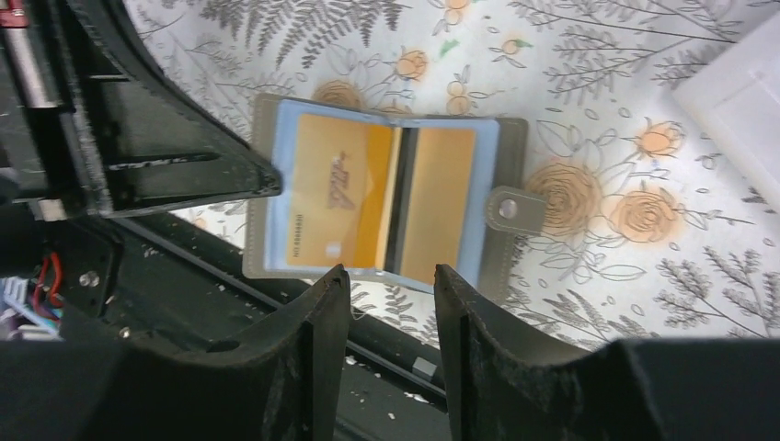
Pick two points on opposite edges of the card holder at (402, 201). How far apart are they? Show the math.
Physical size ≈ 13.7 cm
Opposite edges: (284, 188), (544, 209)
Apparent size = √((544 - 284)² + (209 - 188)²) = 261 px
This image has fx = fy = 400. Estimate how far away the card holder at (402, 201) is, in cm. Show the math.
Depth = focal length · physical size / apparent size = 400 · 13.7 / 261 = 21.0 cm
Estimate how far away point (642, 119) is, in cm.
19.9
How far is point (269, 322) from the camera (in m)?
0.09
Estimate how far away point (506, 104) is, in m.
0.22
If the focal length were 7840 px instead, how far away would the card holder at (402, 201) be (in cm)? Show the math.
Depth = focal length · physical size / apparent size = 7840 · 13.7 / 261 = 411.5 cm
